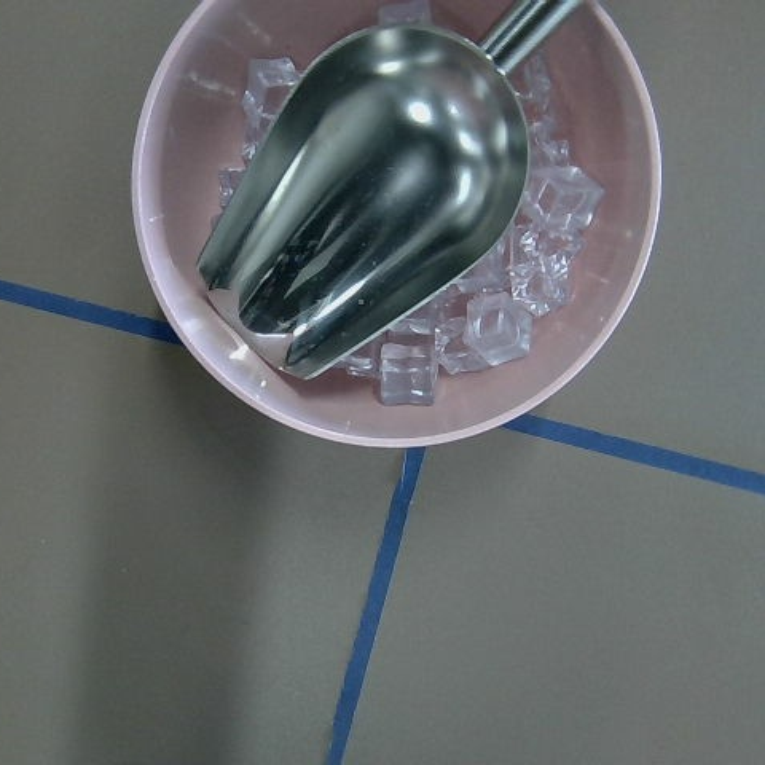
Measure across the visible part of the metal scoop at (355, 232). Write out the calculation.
Physical size ≈ 14.6 cm
Endpoints: (277, 365), (469, 42)
Size in the image = sqrt((469 - 277)^2 + (365 - 42)^2) = 376 px
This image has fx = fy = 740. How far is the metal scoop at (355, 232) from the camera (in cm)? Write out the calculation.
Distance from the camera = focal length * physical size / size in the image = 740 * 14.6 / 376 = 28.7 cm
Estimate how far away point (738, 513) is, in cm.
37.3
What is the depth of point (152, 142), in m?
0.29
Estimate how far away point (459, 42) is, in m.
0.27
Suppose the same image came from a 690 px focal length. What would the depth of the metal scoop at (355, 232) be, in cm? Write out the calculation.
Distance from the camera = focal length * physical size / size in the image = 690 * 14.6 / 376 = 26.8 cm
